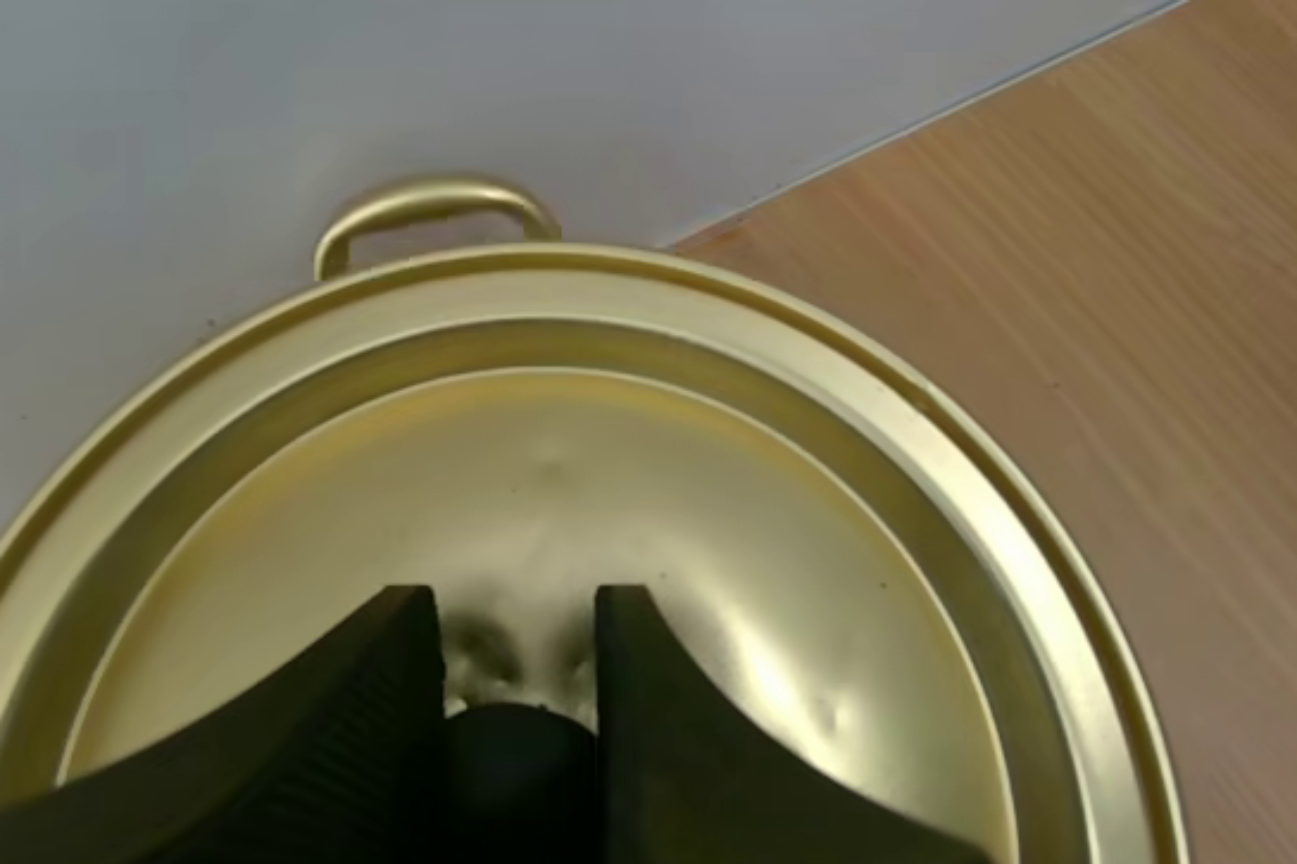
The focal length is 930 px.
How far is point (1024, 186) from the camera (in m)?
0.291
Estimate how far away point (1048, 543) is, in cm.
13.1
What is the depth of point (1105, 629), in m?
0.126
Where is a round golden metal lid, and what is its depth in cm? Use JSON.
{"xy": [512, 429], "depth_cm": 14.9}
